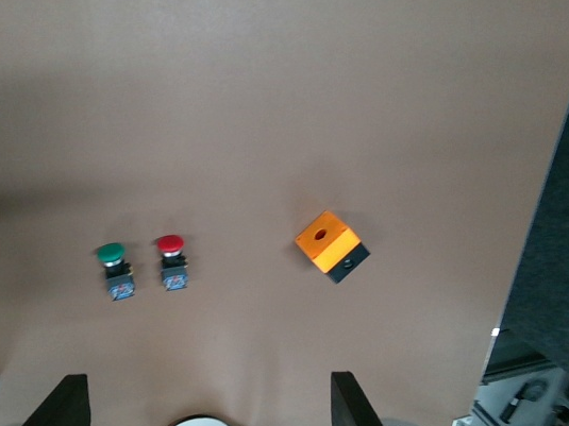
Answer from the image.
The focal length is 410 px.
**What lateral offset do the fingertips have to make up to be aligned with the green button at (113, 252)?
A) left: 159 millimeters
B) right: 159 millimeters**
A

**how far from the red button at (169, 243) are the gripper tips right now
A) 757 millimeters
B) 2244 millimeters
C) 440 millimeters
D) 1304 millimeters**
C

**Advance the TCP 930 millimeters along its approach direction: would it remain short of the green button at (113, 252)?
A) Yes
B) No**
B

